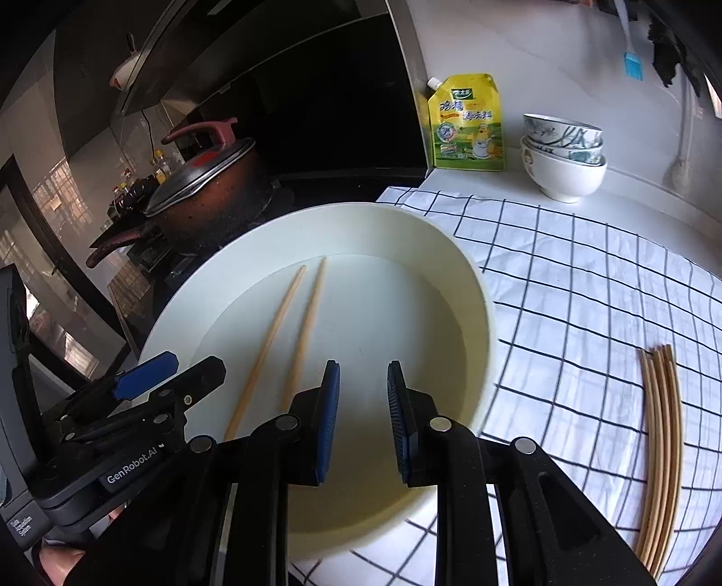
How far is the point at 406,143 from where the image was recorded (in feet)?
1.319

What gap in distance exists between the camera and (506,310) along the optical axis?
0.225 meters

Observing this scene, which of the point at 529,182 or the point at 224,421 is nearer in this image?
the point at 224,421

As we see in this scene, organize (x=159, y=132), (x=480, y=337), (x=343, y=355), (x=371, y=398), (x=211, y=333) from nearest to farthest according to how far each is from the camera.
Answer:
1. (x=480, y=337)
2. (x=371, y=398)
3. (x=343, y=355)
4. (x=211, y=333)
5. (x=159, y=132)

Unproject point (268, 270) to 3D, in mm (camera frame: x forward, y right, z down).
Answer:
(302, -108, -42)

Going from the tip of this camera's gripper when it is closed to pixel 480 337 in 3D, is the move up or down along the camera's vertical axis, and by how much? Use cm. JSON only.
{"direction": "up", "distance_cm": 1.9}

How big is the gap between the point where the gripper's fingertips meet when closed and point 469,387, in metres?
0.076

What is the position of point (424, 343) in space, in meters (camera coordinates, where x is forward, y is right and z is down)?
(0.200, 0.046, 0.027)

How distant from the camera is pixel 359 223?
25.6cm

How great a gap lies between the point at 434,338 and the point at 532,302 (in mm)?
108

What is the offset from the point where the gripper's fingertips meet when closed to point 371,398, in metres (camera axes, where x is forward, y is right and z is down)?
(0.055, 0.005, 0.026)

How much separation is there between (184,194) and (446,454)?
34.9 centimetres

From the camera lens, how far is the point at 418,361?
193mm

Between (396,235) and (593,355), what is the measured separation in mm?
205

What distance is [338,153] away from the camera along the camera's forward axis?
0.485 metres

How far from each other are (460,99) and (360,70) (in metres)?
0.170

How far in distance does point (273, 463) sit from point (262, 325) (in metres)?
0.211

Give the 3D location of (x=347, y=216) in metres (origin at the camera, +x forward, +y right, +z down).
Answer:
(0.258, -0.014, -0.088)

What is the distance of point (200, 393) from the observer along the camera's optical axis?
12.9 centimetres

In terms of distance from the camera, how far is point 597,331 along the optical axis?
181mm

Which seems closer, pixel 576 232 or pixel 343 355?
pixel 343 355

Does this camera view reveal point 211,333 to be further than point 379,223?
Yes

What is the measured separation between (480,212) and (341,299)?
208 millimetres

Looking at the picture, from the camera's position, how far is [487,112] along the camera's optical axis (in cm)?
33.4

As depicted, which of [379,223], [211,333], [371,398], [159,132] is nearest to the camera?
[371,398]

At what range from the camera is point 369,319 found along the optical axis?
0.228 meters

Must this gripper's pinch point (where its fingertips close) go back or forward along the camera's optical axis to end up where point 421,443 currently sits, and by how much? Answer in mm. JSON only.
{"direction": "back", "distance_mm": 56}
